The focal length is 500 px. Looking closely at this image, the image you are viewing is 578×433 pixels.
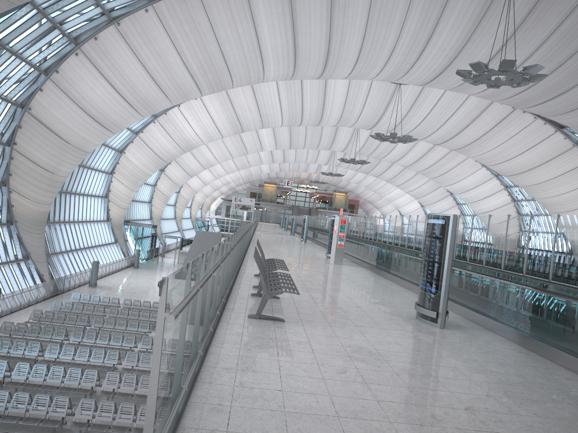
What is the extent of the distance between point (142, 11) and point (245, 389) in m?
24.7

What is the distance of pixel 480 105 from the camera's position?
44.3 meters

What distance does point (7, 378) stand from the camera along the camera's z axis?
1686cm

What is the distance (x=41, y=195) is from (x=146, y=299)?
9251 mm

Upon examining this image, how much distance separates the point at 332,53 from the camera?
98.2 ft

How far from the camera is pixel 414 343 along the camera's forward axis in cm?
684

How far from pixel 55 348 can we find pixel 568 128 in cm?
4284

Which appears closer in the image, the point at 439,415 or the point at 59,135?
the point at 439,415

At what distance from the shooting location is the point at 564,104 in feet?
107

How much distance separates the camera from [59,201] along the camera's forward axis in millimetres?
36149

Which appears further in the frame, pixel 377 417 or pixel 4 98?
pixel 4 98

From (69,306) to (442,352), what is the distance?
23324mm

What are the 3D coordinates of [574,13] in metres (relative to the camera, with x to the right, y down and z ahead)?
(14.68, -10.47, 25.75)

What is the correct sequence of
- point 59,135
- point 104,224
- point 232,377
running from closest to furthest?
point 232,377, point 59,135, point 104,224

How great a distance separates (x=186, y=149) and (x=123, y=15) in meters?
25.4

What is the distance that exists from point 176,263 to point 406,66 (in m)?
32.6

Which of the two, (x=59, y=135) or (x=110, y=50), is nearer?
(x=110, y=50)

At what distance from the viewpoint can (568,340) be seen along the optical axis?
6.59 m

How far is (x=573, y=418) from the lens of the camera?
4502mm

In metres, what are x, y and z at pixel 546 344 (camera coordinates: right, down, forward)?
(3.54, 1.76, 6.90)

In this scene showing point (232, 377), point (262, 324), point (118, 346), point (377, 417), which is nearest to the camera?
point (377, 417)

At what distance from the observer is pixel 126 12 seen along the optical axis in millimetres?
24465

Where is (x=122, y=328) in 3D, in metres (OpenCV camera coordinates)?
(-7.75, 5.23, 23.25)
